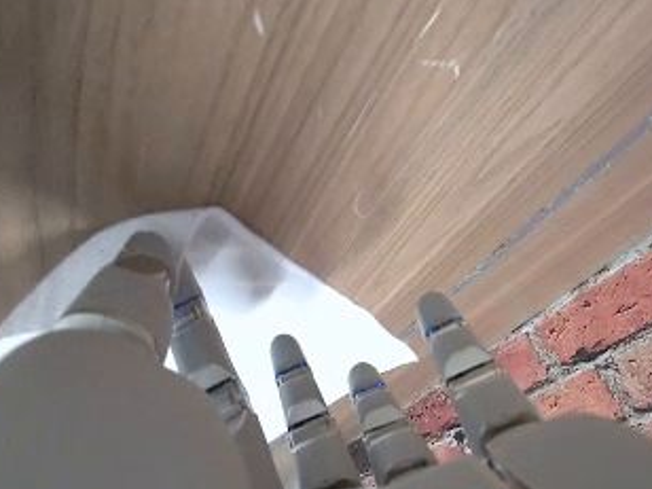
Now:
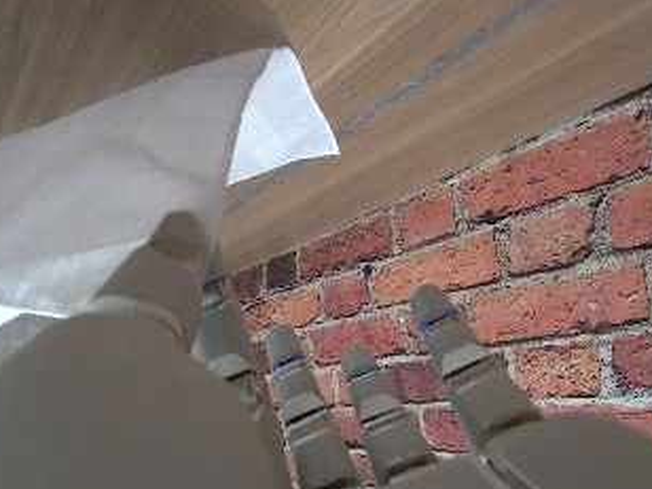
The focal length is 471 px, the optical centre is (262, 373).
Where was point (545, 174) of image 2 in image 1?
[633, 299]
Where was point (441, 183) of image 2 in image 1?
[513, 334]
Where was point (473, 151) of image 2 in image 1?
[542, 299]
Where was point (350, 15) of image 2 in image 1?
[407, 247]
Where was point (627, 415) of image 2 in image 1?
out of view
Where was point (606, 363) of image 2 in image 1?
out of view
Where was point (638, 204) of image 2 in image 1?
out of view
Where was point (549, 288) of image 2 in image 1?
out of view
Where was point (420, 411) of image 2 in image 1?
out of view
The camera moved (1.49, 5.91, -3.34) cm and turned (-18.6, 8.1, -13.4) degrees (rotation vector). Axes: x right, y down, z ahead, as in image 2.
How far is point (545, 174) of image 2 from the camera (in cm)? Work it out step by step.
Match in image 1: (633, 299)
Lens distortion: small, but non-square pixels can throw off triangulation
Depth ≈ 52.2 cm
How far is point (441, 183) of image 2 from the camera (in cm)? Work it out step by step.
Match in image 1: (513, 334)
Lens distortion: small, but non-square pixels can throw off triangulation
Depth ≈ 61.0 cm
